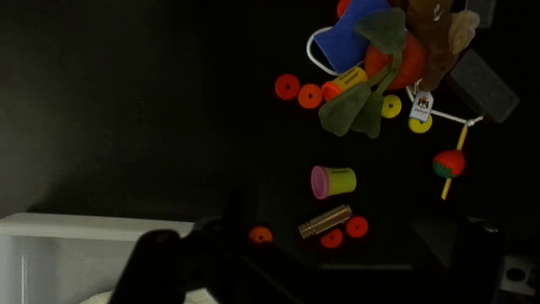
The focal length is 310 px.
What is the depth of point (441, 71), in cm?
44.2
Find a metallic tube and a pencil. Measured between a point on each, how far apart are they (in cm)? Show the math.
Metallic tube: pixel (324, 221), depth ≈ 48.7 cm
Pencil: pixel (462, 138), depth ≈ 49.9 cm
Difference in the image plane ≈ 25.9 cm
Depth difference = 49.9 − 48.7 = 1.2 cm
Total distance = √(difference in the image plane² + depth difference²) = √(25.9² + 1.2²) = 25.9 cm
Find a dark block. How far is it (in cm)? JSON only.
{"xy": [483, 86], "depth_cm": 47.5}
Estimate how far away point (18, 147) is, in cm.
41.4
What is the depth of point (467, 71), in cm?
46.4
